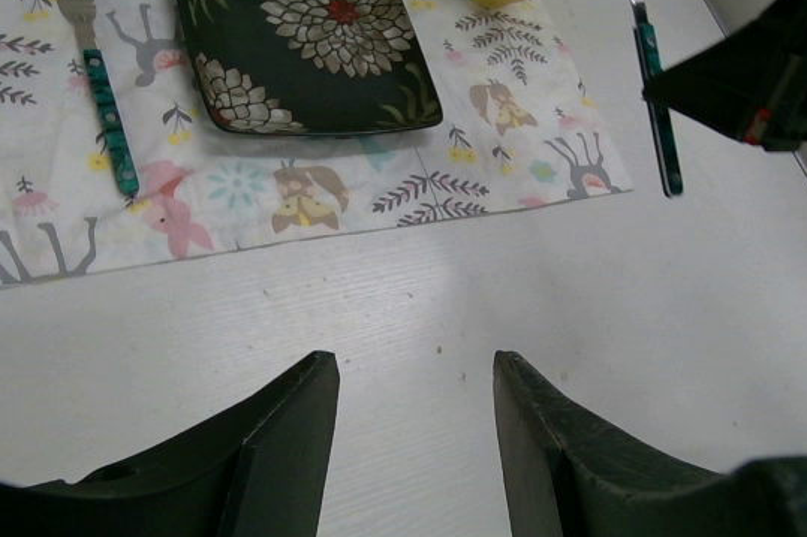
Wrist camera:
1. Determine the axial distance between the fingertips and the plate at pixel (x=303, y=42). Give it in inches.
15.5 in
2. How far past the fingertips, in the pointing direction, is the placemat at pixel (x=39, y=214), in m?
0.188 m
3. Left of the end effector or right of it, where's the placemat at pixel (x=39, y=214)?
Left
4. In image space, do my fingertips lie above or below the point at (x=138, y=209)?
Below
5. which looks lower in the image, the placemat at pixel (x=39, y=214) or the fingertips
The fingertips
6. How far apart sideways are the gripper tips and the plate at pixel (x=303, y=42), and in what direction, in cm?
10.4 cm left
